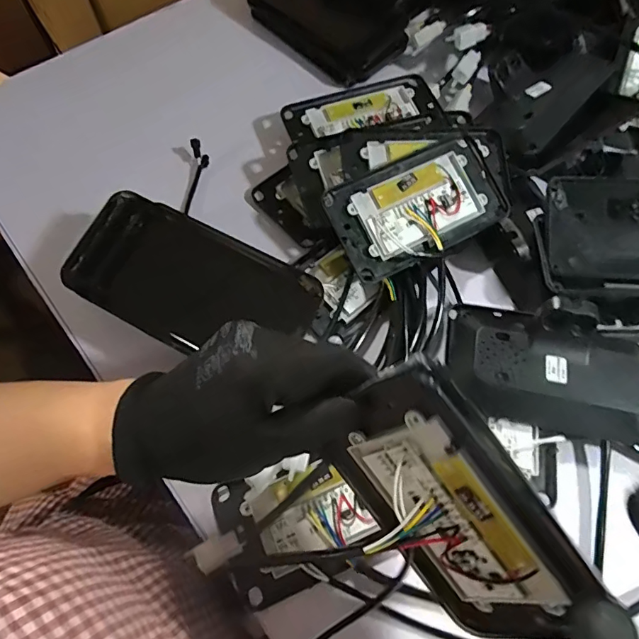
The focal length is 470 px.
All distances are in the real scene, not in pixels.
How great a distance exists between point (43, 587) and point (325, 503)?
0.601 ft

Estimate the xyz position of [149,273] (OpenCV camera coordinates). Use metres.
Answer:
(-0.131, -0.036, 0.364)

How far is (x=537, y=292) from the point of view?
0.41m

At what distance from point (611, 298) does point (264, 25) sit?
488 mm

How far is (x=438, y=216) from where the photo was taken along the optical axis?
1.353 ft

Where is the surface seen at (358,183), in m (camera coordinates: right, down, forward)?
(0.034, -0.117, 0.404)

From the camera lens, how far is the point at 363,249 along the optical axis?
0.40 m

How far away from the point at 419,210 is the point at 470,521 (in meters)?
0.27

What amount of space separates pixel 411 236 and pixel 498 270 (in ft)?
0.31

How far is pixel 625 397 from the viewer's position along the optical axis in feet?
1.17

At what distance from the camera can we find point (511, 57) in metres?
0.49

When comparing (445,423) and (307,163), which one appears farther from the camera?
(307,163)

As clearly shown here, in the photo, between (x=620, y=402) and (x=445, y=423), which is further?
(x=620, y=402)

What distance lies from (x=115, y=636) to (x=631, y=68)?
2.170 ft

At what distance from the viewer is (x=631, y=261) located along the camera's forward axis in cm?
40.9

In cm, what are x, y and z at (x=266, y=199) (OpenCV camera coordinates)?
(-5.2, -11.8, 46.4)

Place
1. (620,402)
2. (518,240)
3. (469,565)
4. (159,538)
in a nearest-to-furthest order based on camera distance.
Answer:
(469,565)
(620,402)
(518,240)
(159,538)

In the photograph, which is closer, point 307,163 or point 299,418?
point 299,418

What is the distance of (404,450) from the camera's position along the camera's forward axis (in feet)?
0.74

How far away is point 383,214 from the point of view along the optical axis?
1.327 ft

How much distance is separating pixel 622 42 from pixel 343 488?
1.789 ft

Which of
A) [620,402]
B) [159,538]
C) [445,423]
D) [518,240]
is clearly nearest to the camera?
[445,423]

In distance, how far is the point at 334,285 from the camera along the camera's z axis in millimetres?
422
